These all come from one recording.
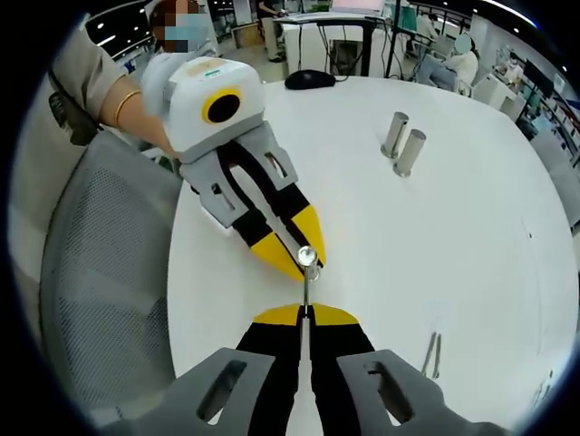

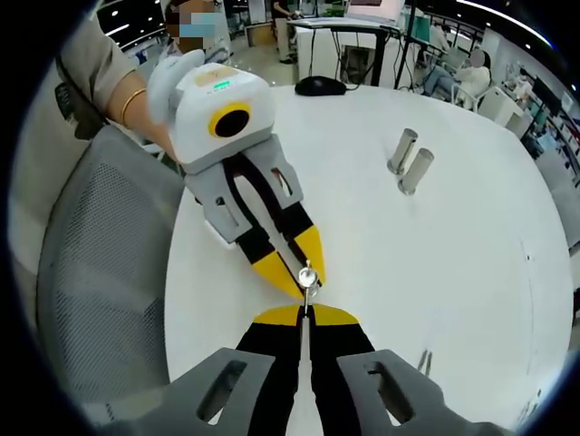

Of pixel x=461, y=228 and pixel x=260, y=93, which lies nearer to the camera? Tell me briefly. I'd say pixel x=260, y=93.
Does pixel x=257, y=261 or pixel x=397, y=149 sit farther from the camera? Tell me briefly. Farther: pixel x=397, y=149
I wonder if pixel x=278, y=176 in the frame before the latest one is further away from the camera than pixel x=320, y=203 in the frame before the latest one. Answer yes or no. No
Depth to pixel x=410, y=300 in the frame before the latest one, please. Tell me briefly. Roughly 15.4cm from the viewpoint.
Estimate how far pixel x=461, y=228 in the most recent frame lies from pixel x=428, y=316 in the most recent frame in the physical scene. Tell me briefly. Just about 13.1cm.
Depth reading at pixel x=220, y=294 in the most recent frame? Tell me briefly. It's 17.4cm away.
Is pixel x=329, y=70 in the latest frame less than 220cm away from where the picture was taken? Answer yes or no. Yes
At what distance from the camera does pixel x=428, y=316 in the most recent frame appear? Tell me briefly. It's 15.0cm away.
